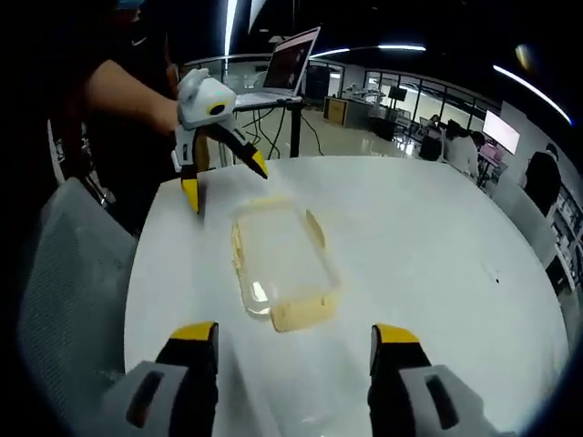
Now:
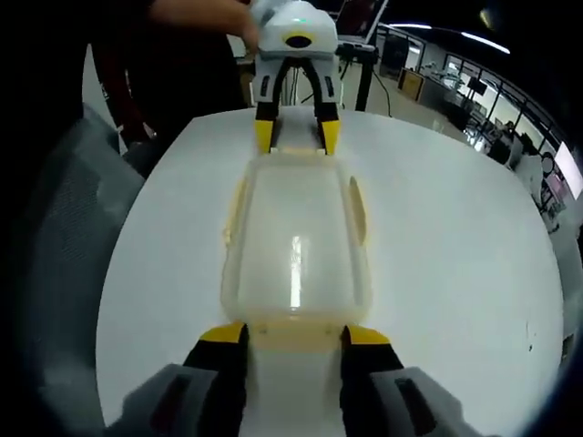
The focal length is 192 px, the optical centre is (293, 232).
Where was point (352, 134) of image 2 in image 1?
[295, 179]
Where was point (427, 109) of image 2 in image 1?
[354, 130]
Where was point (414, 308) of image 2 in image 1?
[374, 279]
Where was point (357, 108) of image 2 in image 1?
[292, 154]
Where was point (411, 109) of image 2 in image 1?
[339, 136]
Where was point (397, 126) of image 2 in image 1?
[328, 161]
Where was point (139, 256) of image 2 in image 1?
[159, 300]
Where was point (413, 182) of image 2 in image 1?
[348, 202]
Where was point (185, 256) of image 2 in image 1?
[203, 289]
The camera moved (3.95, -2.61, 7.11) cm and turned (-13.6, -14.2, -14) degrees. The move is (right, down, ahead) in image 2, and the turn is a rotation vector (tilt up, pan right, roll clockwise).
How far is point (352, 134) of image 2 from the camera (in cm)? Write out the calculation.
In image 1: (295, 179)
Lens distortion: too large to triangulate
Depth ≈ 26.2 cm
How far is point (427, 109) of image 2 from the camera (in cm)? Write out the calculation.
In image 1: (354, 130)
Lens distortion: too large to triangulate
Depth ≈ 274.0 cm
